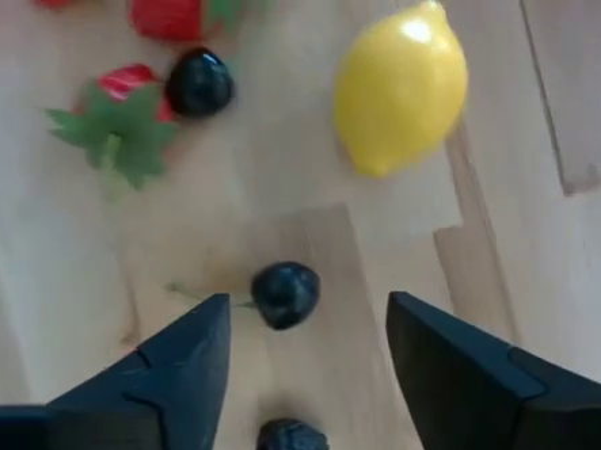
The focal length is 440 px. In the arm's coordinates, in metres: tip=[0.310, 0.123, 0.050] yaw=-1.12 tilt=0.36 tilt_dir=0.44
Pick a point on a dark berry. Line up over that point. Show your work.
Dark berry: pixel (286, 293)
Where the gripper would land: (307, 296)
Offset right in the image ≈ -0.007 m
Offset up in the image ≈ 0.001 m
Image right, in the arm's axes = (cos(yaw), sin(yaw)) = (cos(-1.12), sin(-1.12)) = (0.436, -0.900)
Image up, in the arm's axes = (-sin(yaw), cos(yaw)) = (0.900, 0.436)
Move = offset right * image right + offset up * image up = -0.007 * (0.436, -0.900) + 0.001 * (0.900, 0.436) = (-0.002, 0.007) m
New position = tip + move = (0.310, 0.123) + (-0.002, 0.007) = (0.308, 0.130) m
Distance to move = sqrt((-0.002)^2 + 0.007^2) = 0.007 m
Already lined up (within 0.02 m)? 0.007 < 0.02, so yes
